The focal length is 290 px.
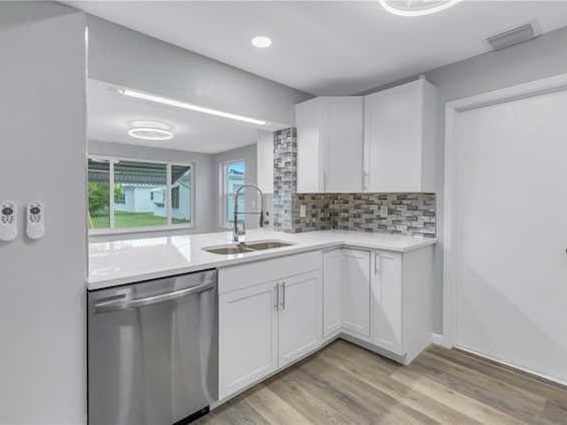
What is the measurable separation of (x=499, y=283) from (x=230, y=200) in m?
5.25

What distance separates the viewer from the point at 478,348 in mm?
2414

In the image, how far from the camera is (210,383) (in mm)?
1744

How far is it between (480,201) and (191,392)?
252cm

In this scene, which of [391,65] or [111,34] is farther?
[391,65]

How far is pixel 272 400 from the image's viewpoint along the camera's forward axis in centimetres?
190

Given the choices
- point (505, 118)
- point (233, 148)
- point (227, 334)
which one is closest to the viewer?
point (227, 334)

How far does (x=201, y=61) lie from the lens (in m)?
2.31

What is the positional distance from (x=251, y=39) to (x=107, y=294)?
1850 mm

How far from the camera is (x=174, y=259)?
178 centimetres

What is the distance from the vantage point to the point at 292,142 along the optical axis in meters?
3.09

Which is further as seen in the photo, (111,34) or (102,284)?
(111,34)

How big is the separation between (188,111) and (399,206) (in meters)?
2.14

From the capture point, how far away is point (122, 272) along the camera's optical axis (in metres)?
1.48

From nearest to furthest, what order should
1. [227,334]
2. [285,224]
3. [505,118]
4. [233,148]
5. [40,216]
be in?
[40,216] → [227,334] → [505,118] → [285,224] → [233,148]

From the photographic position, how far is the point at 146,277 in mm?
1485

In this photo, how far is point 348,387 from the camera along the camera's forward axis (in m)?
2.02

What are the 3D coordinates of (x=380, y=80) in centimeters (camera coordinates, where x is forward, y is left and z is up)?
(283, -94, 128)

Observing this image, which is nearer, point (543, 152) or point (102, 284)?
point (102, 284)

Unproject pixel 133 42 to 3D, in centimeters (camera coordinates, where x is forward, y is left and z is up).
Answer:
(199, 100, 114)

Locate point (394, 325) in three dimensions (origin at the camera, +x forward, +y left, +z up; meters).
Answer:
(2.27, -0.86, -0.88)

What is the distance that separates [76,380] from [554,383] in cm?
294

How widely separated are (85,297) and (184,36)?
177cm
